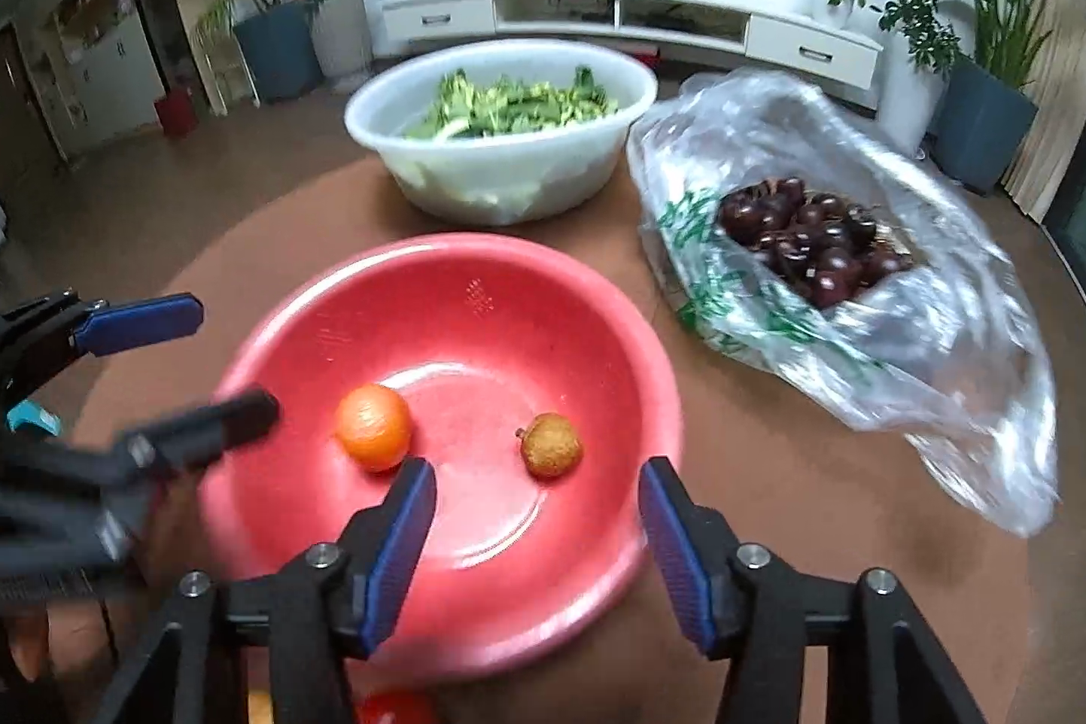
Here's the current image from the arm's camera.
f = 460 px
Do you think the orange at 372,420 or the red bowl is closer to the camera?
The orange is nearer the lens.
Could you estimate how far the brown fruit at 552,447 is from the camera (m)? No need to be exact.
About 0.19 m.
